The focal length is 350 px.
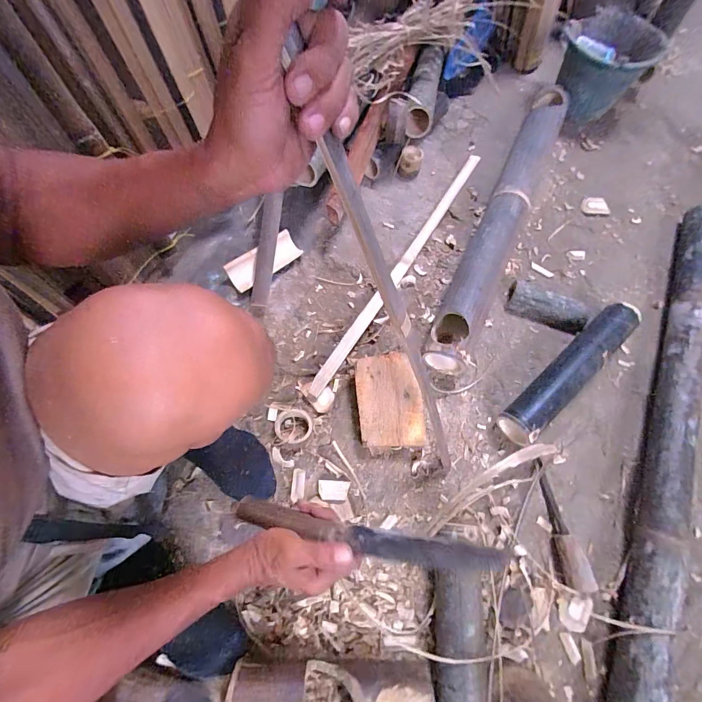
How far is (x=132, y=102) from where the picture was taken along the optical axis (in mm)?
561

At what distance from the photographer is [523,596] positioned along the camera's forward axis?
55.7 centimetres

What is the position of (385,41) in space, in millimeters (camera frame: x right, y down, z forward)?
(72, -637, 727)

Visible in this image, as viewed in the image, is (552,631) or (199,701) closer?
(199,701)

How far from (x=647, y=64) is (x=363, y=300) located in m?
0.901

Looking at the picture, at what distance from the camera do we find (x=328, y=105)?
219mm

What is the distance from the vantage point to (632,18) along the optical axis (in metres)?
0.975

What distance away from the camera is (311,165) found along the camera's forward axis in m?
0.667

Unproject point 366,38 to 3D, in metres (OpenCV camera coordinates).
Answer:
(0.032, -0.635, 0.718)

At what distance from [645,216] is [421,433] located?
31.64 inches

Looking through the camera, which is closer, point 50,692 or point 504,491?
point 50,692

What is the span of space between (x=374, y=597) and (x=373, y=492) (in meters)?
0.153

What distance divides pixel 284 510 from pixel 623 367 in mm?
710

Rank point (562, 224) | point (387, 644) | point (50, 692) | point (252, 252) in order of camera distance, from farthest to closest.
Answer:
1. point (562, 224)
2. point (252, 252)
3. point (387, 644)
4. point (50, 692)

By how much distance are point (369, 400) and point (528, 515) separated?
337 millimetres

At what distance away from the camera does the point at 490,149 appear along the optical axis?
89.8 centimetres

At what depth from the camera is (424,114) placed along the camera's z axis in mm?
773

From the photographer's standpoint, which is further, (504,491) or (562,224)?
(562,224)

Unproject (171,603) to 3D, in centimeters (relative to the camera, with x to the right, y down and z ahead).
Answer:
(-17.2, 24.2, 33.8)

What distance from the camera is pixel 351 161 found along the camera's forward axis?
81.6 cm

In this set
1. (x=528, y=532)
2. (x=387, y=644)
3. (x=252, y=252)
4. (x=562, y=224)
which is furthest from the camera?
(x=562, y=224)

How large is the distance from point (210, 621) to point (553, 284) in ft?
2.954

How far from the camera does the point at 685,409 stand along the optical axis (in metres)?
0.633
